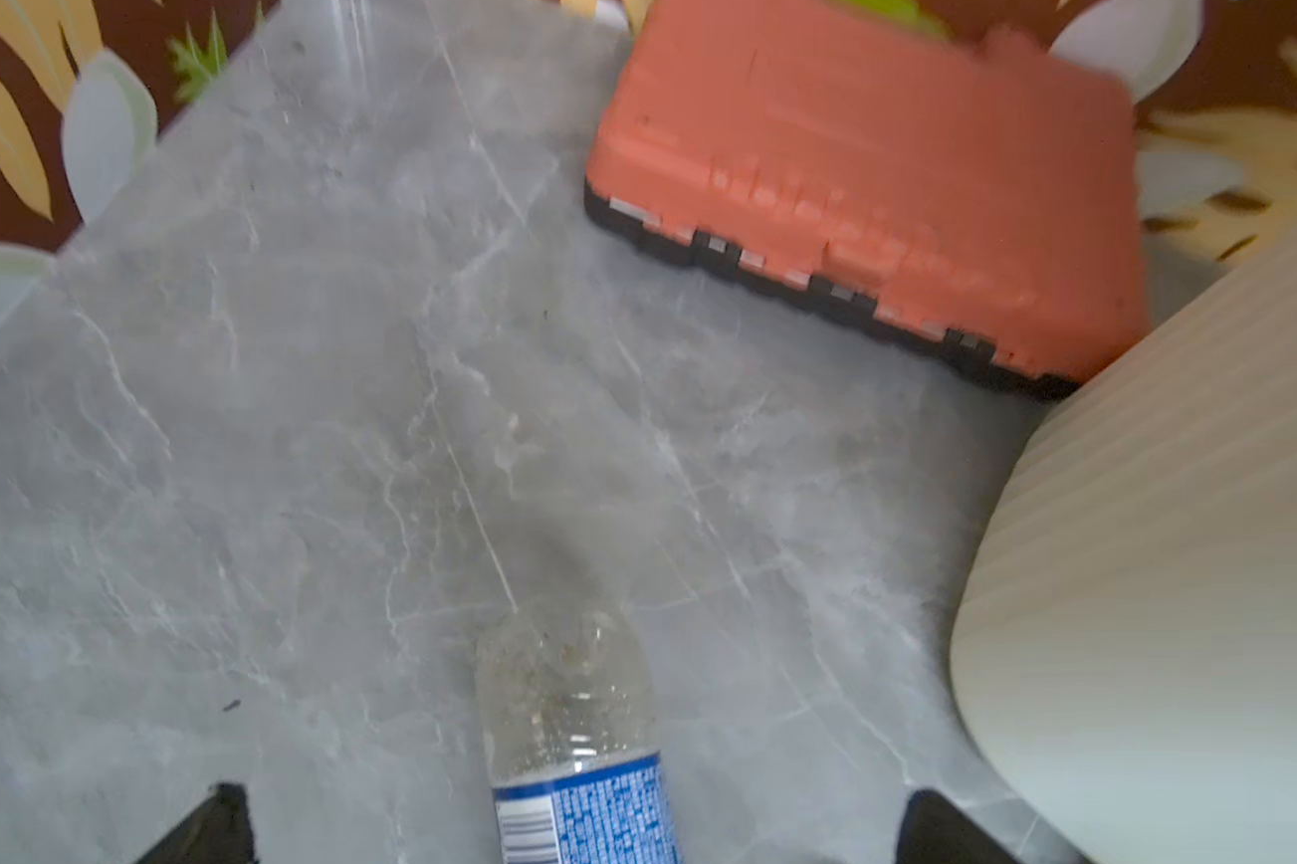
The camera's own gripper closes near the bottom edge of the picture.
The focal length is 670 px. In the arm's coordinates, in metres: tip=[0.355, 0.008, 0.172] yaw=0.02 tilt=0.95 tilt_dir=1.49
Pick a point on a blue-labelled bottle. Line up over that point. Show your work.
Blue-labelled bottle: pixel (585, 859)
Where the gripper would land: (506, 835)
Gap right in the picture ≈ 0.021 m
Gap up in the picture ≈ -0.006 m
Picture right, in the arm's axes = (cos(yaw), sin(yaw)) = (cos(0.02), sin(0.02)) = (1.000, 0.020)
Picture up, in the arm's axes = (-sin(yaw), cos(yaw)) = (-0.020, 1.000)
Move = gap right · picture right + gap up · picture up = 0.021 · (1.000, 0.020) + (-0.006) · (-0.020, 1.000) = (0.021, -0.006) m
Goal = tip + move = (0.355, 0.008) + (0.021, -0.006) = (0.376, 0.002) m
Distance to move = √(0.021² + (-0.006)²) = 0.022 m
Already lined up (within 0.02 m)? 0.022 ≥ 0.02, so no
